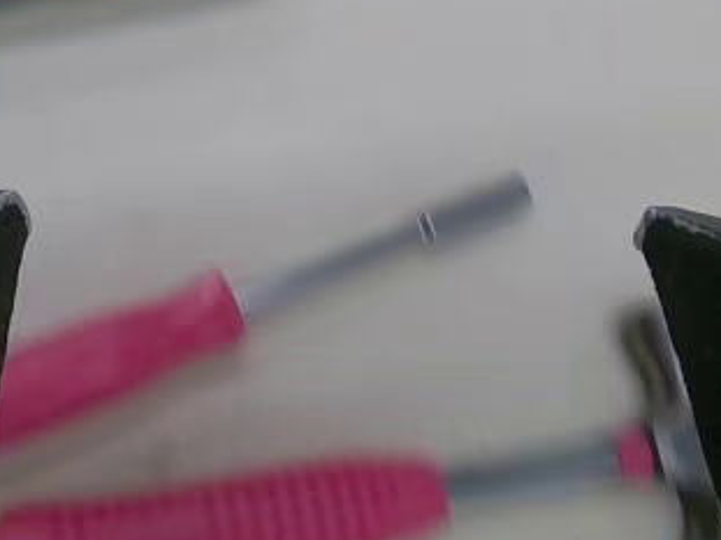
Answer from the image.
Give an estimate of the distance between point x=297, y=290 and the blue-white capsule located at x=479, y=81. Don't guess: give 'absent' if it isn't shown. absent
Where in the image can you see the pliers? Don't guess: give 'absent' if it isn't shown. absent
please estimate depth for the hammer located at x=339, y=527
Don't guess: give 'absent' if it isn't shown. 20.6 cm
